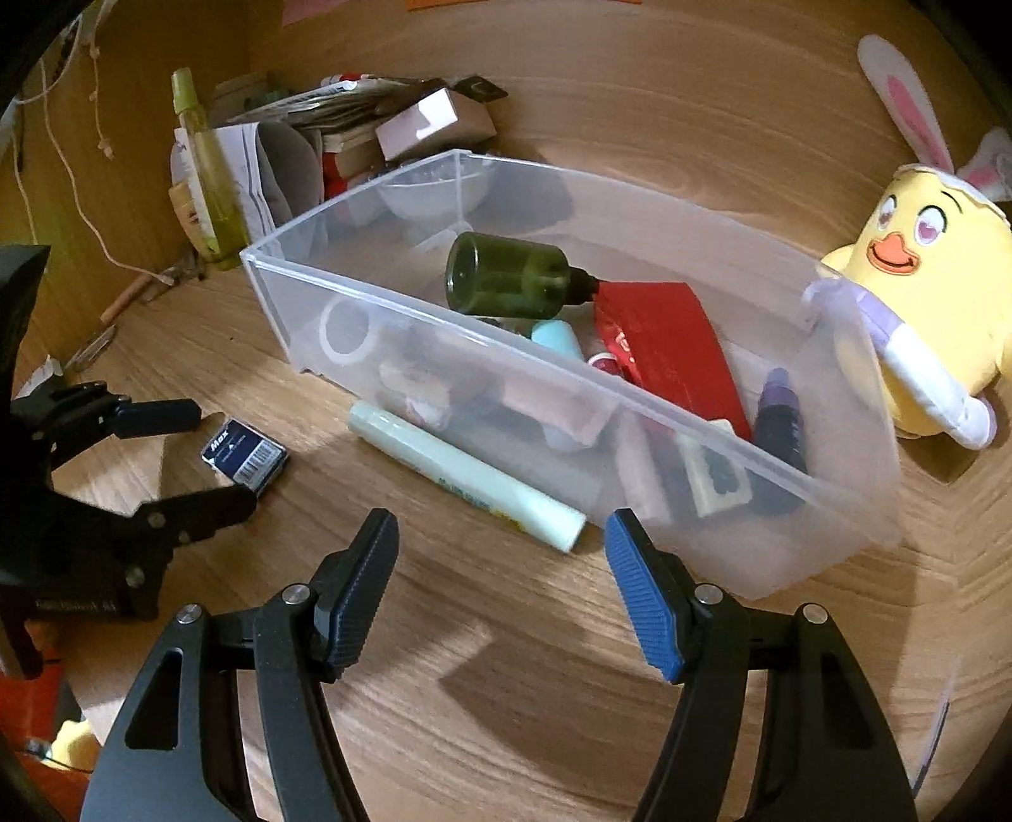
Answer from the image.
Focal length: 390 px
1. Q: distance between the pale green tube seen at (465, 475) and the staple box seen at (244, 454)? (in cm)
10.7
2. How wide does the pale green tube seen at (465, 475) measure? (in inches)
0.6
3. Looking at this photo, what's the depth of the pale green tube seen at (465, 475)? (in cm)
14.2
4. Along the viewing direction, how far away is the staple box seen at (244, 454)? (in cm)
15.4
